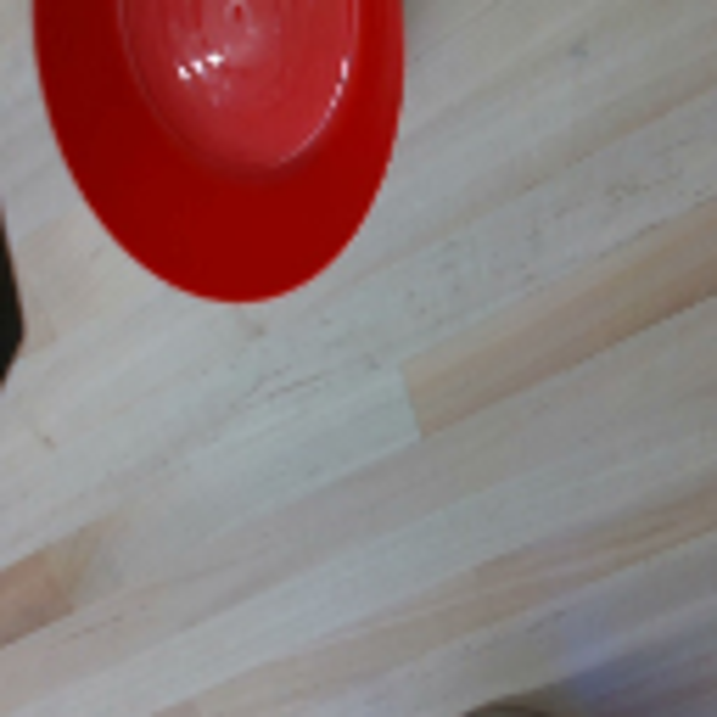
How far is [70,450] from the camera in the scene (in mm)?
331

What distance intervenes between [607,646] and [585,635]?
1.5 cm

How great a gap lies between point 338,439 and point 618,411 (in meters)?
0.133

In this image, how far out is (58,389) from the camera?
31.7cm

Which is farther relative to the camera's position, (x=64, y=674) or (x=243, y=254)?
(x=64, y=674)

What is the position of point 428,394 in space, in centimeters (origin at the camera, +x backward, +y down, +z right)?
(-32.4, 1.3, 3.2)

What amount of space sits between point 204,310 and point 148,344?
29 millimetres

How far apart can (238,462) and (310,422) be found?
39mm

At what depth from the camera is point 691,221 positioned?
29.3 centimetres

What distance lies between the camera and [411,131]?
0.276 m

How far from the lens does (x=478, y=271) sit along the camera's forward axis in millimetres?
301

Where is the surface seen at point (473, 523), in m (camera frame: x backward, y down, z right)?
(-0.355, 0.064, 0.058)

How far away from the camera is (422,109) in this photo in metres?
0.272

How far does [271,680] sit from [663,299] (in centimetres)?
25.7

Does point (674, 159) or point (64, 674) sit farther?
point (64, 674)

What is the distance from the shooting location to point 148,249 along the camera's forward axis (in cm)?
24.7

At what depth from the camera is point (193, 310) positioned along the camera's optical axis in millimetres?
302

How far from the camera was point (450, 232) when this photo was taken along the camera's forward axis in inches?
11.54

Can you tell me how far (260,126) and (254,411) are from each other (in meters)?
0.103

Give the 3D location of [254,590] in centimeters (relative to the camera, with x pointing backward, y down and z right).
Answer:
(-36.8, 9.3, -5.6)
